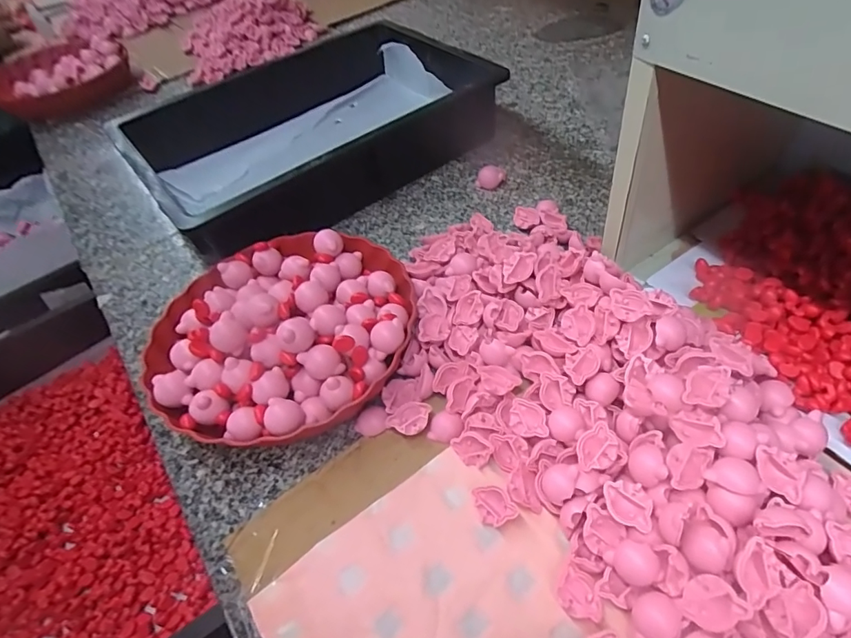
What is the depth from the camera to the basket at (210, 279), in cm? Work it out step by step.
Edges: (148, 338), (410, 336)
Physical size across the line of sight ≈ 24.4 cm
Size in the image = √((410 − 148)² + (338 − 336)²) = 262 px
Focal length ≈ 480 px
Distance from the camera = focal length × physical size ÷ size in the image = 480 × 24.4 ÷ 262 = 44.7 cm
